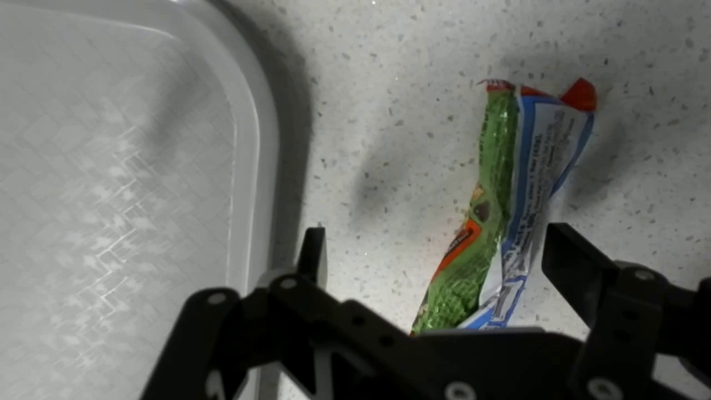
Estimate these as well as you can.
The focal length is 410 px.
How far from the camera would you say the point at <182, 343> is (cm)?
Somewhere near 8.9 cm.
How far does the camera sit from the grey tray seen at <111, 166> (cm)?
It's 17.1 cm away.
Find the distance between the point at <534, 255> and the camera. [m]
It's about 0.180 m away.
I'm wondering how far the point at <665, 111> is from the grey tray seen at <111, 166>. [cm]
Roughly 23.3 cm in a straight line.
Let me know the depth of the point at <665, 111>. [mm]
Estimated at 169 mm.
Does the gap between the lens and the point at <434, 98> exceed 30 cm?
No
